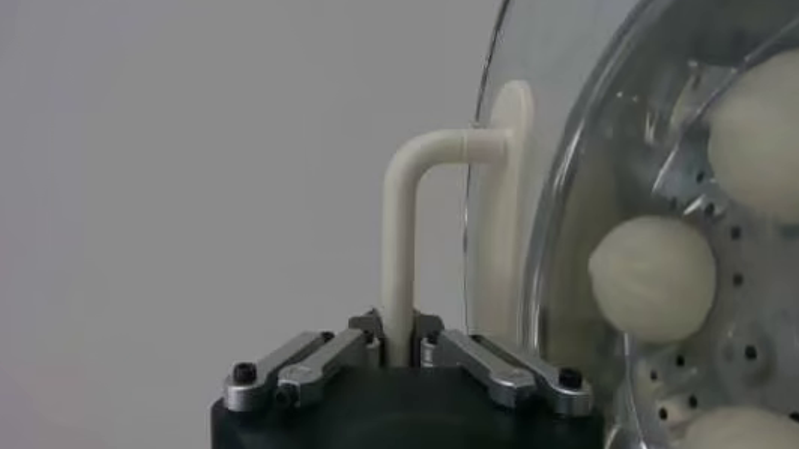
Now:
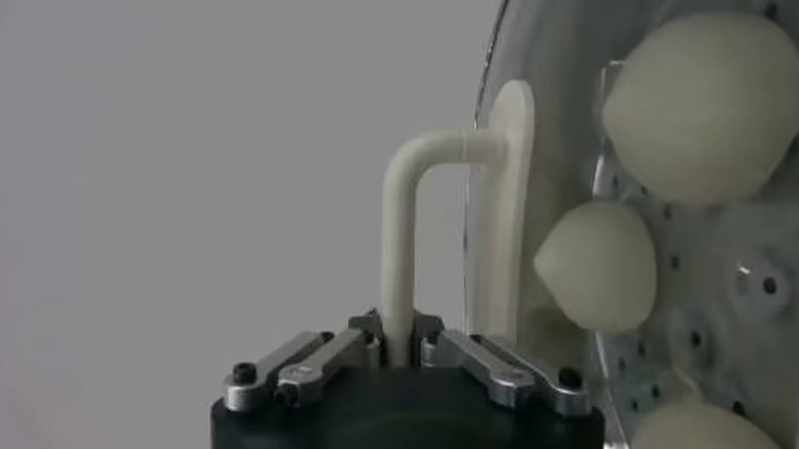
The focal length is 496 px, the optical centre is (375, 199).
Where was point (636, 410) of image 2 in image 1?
[664, 419]
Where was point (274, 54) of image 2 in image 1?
[345, 24]
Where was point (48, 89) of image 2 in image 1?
[107, 9]
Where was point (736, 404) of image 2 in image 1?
[794, 416]
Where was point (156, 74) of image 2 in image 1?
[222, 18]
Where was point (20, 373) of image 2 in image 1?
[6, 292]
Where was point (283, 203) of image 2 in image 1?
[319, 172]
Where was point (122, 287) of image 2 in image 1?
[136, 224]
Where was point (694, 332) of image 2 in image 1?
[749, 347]
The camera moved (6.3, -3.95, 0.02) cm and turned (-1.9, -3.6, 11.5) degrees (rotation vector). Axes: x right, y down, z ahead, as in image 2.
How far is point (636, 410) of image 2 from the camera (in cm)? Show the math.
In image 1: (664, 419)
Lens distortion: small
Corrected for the turn = (664, 419) rotated by (1.9, 3.6, -11.5) degrees = (742, 342)
Shift in x = 742 - 636 = 106 px
Pixels from centre = 742 - 375 = 367 px
Depth = (focal length * move right - pixels from centre * move ahead) / shift = (496 * 6.3 - 367 * 0.02) / 106 = (3124.8 - 7.34) / 106 = 3117.46 / 106 = 29.4 cm
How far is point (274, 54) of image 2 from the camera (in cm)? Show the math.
In image 1: (345, 24)
Lens distortion: small
Corrected for the turn = (345, 24) rotated by (1.9, 3.6, -11.5) degrees = (340, 13)
Shift in x = 340 - 274 = 66 px
Pixels from centre = 340 - 375 = -35 px
Depth = (focal length * move right - pixels from centre * move ahead) / shift = (496 * 6.3 - (-35) * 0.02) / 66 = (3124.8 - (-0.7)) / 66 = 3125.5 / 66 = 47.4 cm
